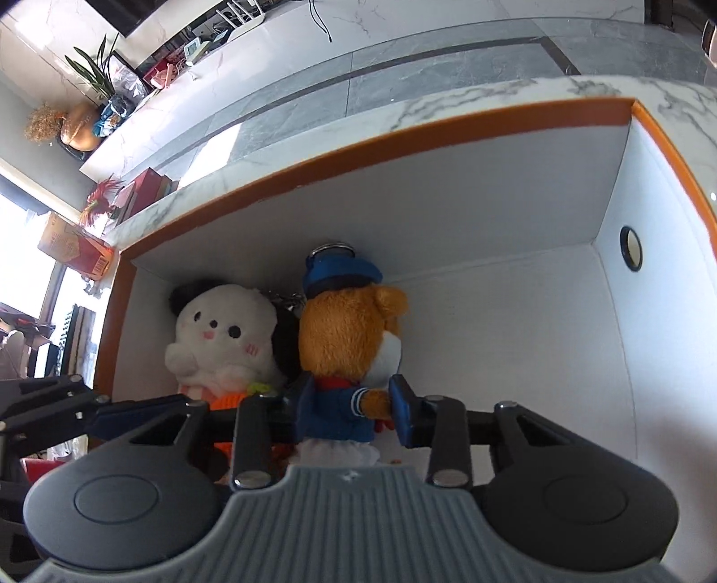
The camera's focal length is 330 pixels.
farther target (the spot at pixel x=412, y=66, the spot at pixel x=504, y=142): the spot at pixel x=412, y=66
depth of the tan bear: 15.5 cm
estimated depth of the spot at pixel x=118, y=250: 44.2 cm
